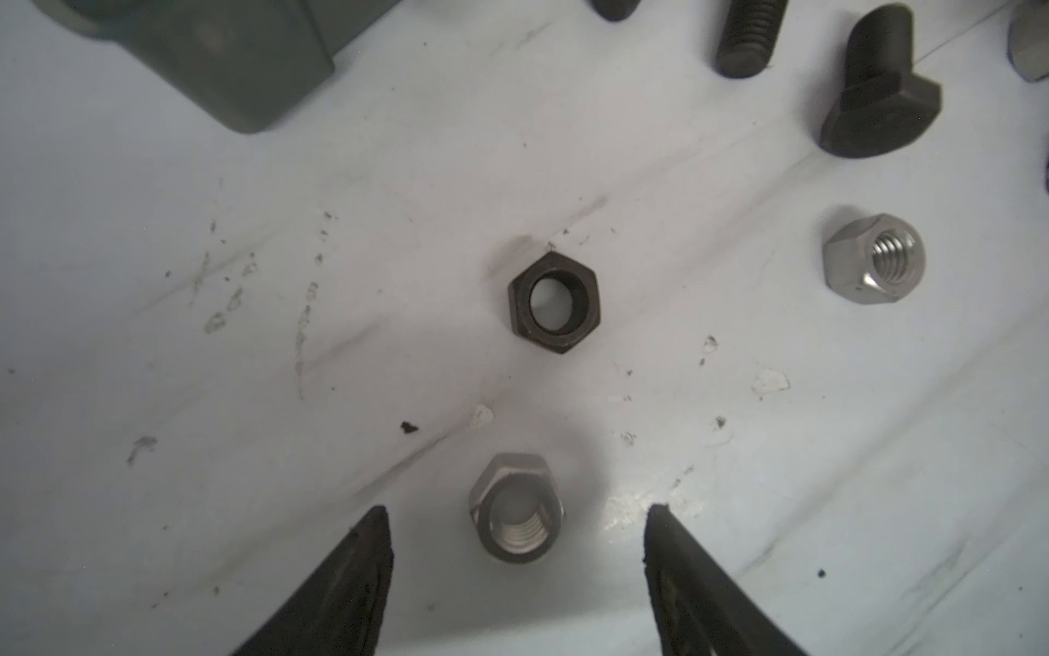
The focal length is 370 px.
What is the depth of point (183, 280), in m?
0.097
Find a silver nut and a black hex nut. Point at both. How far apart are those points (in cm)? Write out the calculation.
Silver nut: at (876, 251), depth ≈ 11.6 cm
Black hex nut: at (559, 267), depth ≈ 9.8 cm
Offset in the image plane ≈ 10.3 cm
Depth offset = 11.6 − 9.8 = 1.8 cm
Total distance = √(offset in the image plane² + depth offset²) = √(10.3² + 1.8²) = 10.5 cm
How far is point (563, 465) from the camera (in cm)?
11.1
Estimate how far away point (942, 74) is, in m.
0.134
